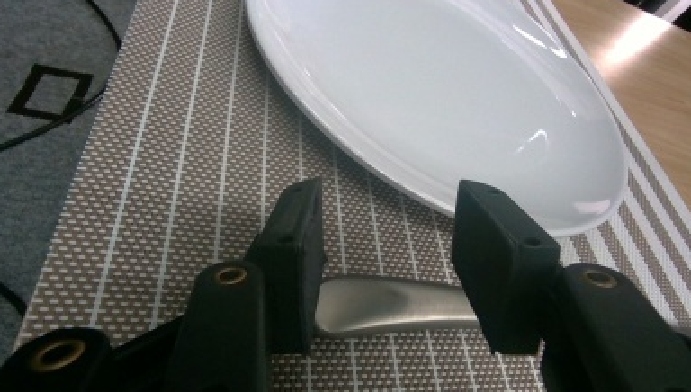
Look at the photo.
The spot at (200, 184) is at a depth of 0.12 m.
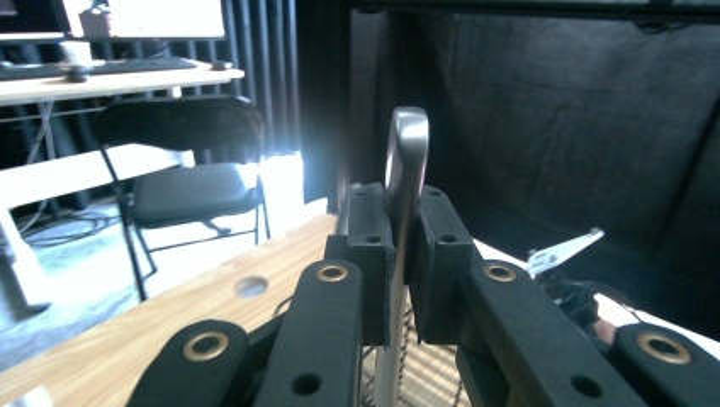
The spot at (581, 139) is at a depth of 1.10 m.
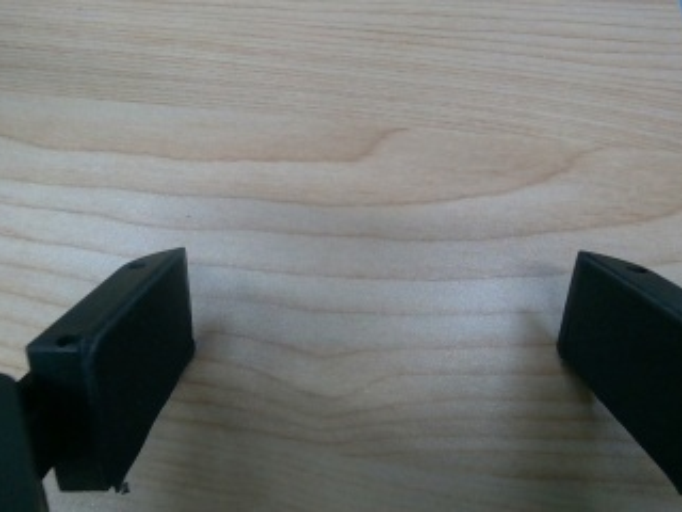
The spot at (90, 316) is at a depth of 0.07 m.
